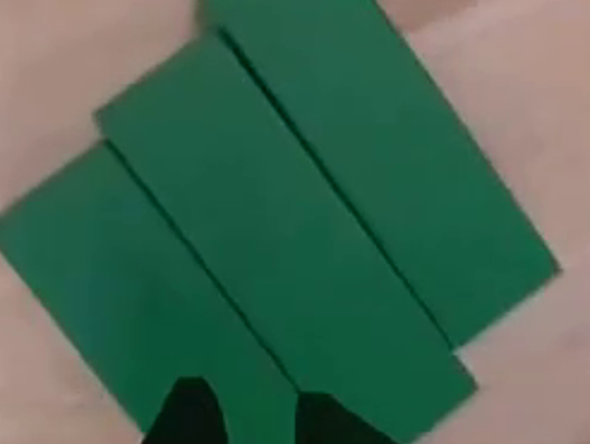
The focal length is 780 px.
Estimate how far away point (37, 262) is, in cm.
12.9
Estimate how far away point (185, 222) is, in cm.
13.0
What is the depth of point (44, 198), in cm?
12.8
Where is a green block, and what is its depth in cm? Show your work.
Location: (291, 3)
Endpoints: (325, 171), (434, 89)
Size in pixels = √((434 − 325)² + (171 − 89)²) = 136 px
Actual size ≈ 2.4 cm
Distance from the camera = focal length × actual size ÷ size in pixels = 780 × 2.4 ÷ 136 = 13.8 cm
